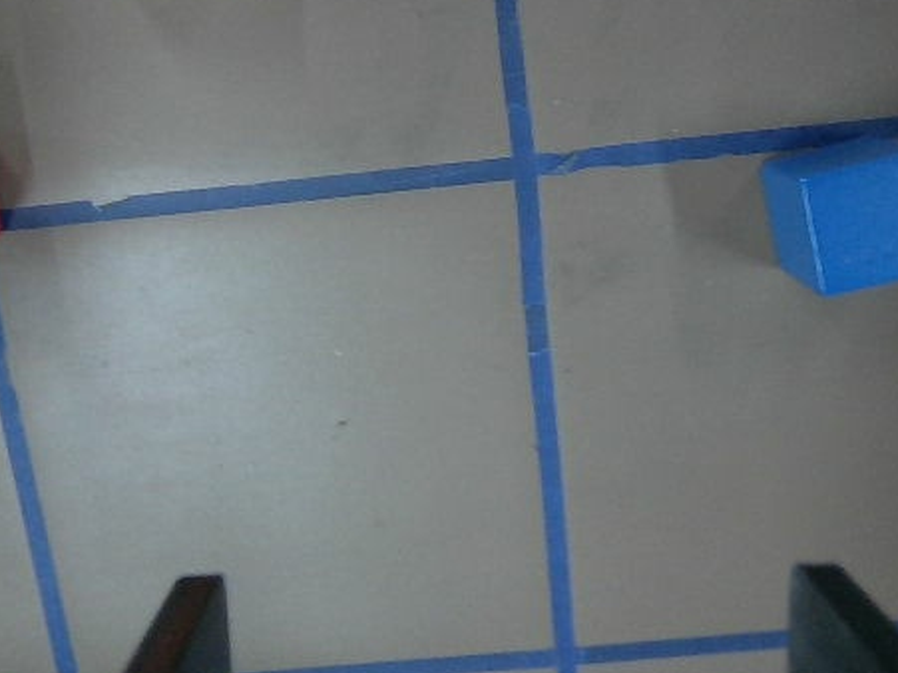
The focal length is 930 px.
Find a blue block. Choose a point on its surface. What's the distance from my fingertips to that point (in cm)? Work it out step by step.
Where the fingertips would meet: at (502, 590), depth ≈ 16.0 cm
Blue block: at (857, 222), depth ≈ 35.1 cm
Ahead = object depth − fingertip depth = 35.1 − 16.0 = 19.1 cm
Right of the fingertips ≈ 14.9 cm
Down from the fingertips ≈ -7.1 cm
Distance = √(ahead² + right² + down²) = √(19.1² + 14.9² + (-7.1)²) = 25.2 cm
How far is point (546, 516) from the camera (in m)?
0.434
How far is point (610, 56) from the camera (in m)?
0.389
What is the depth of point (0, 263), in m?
0.414
